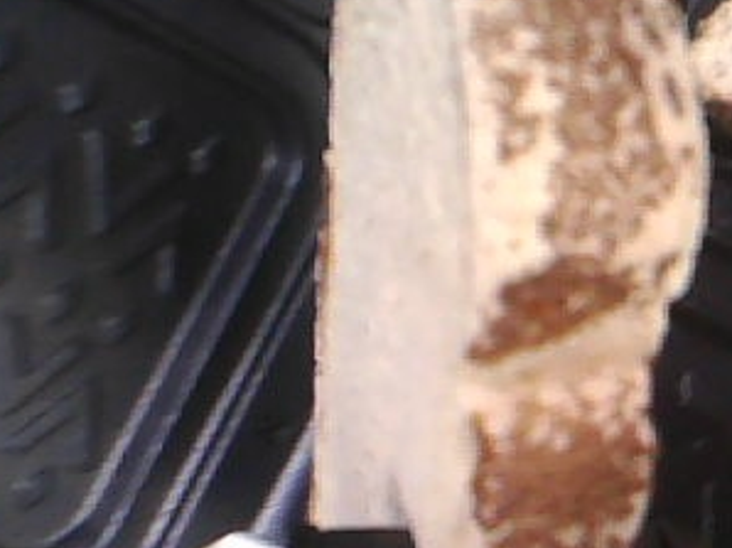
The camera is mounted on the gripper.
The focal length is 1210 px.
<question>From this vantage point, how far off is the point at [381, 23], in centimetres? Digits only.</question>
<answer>12.2</answer>
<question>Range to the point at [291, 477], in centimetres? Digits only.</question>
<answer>24.4</answer>
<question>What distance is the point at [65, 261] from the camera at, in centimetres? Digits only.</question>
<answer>21.2</answer>
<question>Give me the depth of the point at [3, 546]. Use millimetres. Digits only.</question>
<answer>221</answer>
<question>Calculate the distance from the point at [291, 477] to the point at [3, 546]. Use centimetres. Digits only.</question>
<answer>5.5</answer>
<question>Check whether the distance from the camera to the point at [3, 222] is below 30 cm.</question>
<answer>yes</answer>
